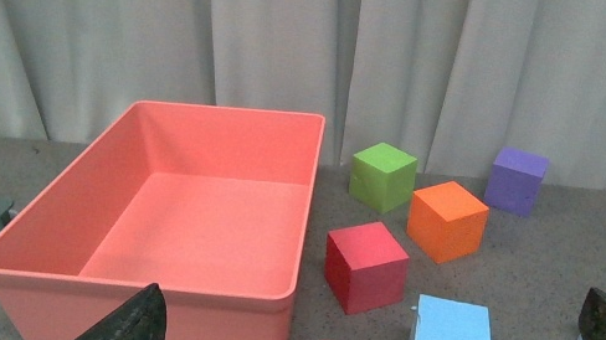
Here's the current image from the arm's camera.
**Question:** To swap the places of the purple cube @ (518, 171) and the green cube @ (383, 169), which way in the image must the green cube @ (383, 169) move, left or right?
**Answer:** Right

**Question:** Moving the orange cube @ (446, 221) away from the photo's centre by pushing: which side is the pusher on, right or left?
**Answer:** Left

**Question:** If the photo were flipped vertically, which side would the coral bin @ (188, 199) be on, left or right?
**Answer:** Left

